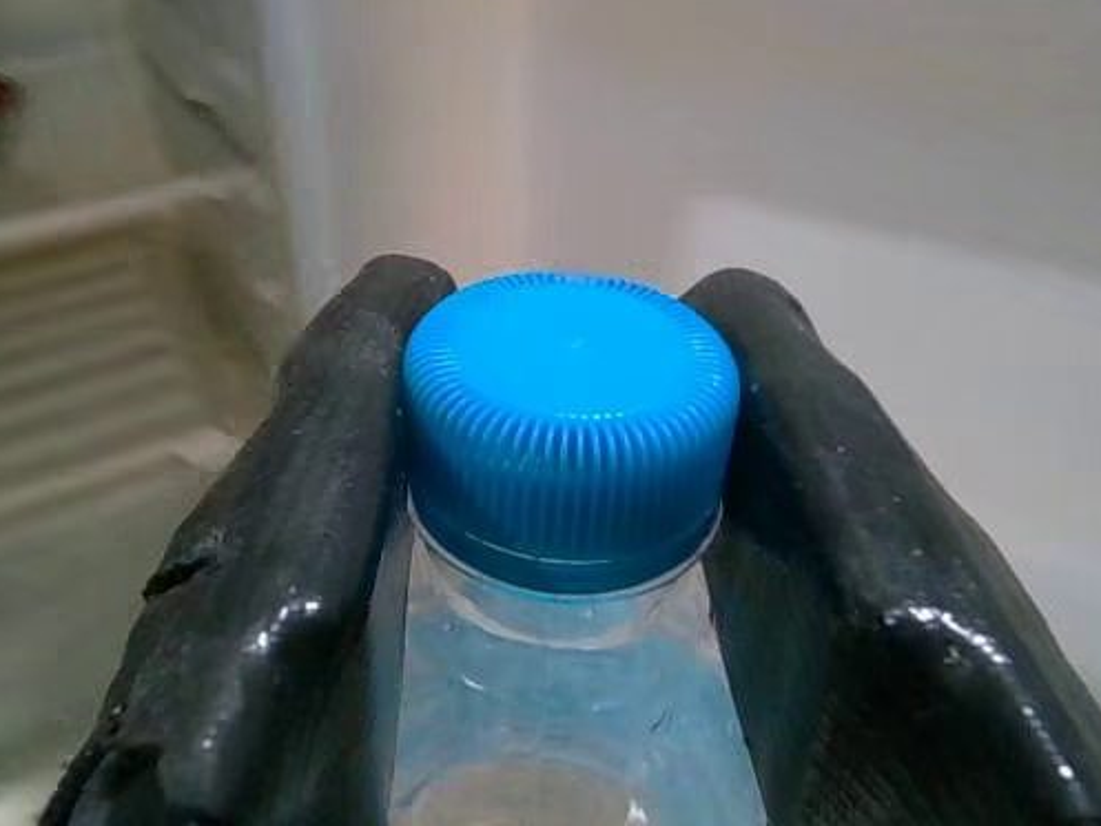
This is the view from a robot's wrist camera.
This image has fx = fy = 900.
Prompt: Hey, how wide's the blue cap?
Options: 1.3 centimetres | 2.6 centimetres
Response: 2.6 centimetres

